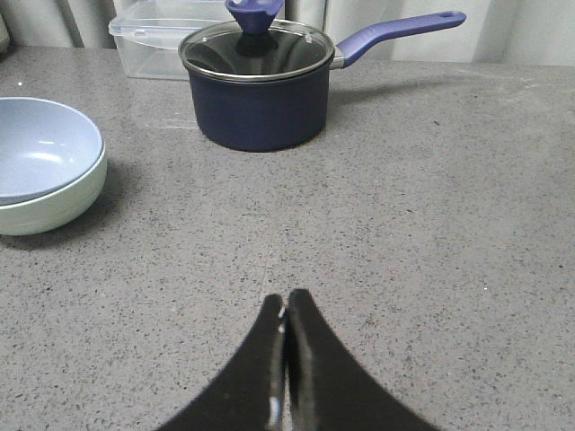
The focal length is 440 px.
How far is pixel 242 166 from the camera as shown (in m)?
0.47

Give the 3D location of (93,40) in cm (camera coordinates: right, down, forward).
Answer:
(-31.8, -27.4, 74.5)

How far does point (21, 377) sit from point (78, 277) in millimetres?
86

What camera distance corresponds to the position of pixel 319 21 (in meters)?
0.66

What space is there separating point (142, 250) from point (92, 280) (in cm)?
4.5

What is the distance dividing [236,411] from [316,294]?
0.28 meters

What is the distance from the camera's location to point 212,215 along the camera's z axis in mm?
411

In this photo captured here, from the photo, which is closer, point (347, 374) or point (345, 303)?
point (347, 374)

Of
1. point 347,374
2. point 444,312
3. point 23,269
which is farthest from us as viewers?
point 23,269

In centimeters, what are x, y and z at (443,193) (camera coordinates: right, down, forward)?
(15.4, -1.1, 43.1)

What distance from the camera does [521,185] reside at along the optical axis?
43.9 centimetres

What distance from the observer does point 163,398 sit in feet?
0.92

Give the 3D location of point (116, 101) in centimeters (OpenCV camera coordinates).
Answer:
(-22.3, -13.8, 58.9)

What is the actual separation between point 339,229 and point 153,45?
38.1 centimetres

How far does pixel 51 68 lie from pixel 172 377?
571mm

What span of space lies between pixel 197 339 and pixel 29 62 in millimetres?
598

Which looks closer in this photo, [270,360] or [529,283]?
[270,360]

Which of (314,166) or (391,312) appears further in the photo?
(314,166)

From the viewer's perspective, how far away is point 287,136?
1.584ft

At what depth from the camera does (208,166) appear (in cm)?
47.1

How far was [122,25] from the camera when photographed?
0.59 meters

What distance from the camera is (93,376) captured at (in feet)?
0.95

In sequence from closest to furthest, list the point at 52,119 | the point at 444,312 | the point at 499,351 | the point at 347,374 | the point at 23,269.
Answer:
the point at 347,374 < the point at 499,351 < the point at 444,312 < the point at 23,269 < the point at 52,119
